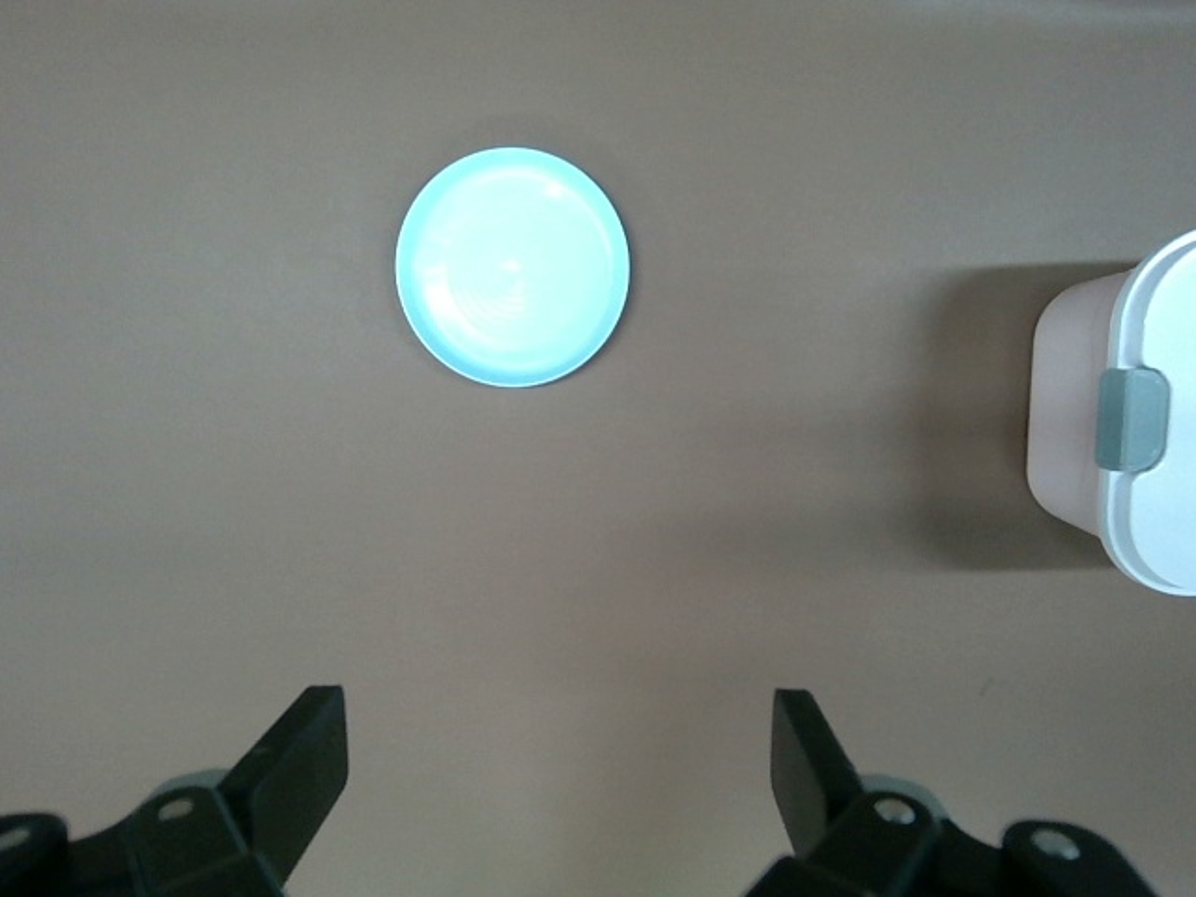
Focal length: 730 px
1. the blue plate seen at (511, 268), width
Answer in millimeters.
187 millimeters
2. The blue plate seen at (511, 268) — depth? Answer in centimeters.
It's 58.2 centimeters away.
